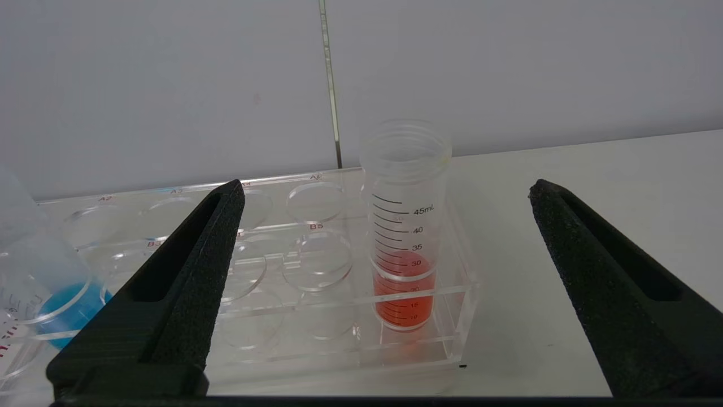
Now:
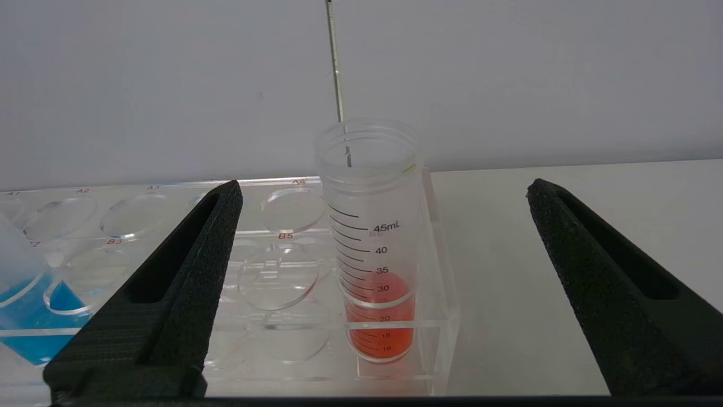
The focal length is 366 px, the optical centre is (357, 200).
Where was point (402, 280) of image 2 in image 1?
[432, 254]
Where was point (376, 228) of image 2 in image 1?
[415, 211]
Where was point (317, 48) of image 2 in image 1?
[314, 45]
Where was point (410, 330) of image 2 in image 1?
[431, 299]
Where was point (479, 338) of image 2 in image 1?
[484, 302]
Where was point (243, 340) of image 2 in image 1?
[274, 323]
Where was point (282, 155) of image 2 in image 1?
[282, 149]
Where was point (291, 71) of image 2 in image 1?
[289, 69]
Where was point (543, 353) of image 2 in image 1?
[540, 309]
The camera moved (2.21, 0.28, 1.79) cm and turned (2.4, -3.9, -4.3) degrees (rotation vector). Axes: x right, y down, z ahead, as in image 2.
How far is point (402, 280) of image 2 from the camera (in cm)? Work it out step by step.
Same point in image 1: (432, 254)
Lens distortion: small
With the camera's turn undone = (432, 254) rotated by (-2.4, 3.9, 4.3) degrees = (454, 277)
Parallax in x = 454 - 402 = 52 px
Pixels from centre = 454 - 357 = 97 px
Depth = (focal length * move right - pixels from centre * move ahead) / parallax = (366 * 2.21 - 97 * 1.79) / 52 = (808.86 - 173.63) / 52 = 635.23 / 52 = 12.2 cm
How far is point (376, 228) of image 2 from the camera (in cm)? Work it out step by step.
Same point in image 1: (415, 211)
Lens distortion: small
With the camera's turn undone = (415, 211) rotated by (-2.4, 3.9, 4.3) degrees = (439, 232)
Parallax in x = 439 - 376 = 63 px
Pixels from centre = 439 - 357 = 82 px
Depth = (focal length * move right - pixels from centre * move ahead) / parallax = (366 * 2.21 - 82 * 1.79) / 63 = (808.86 - 146.78) / 63 = 662.08 / 63 = 10.5 cm
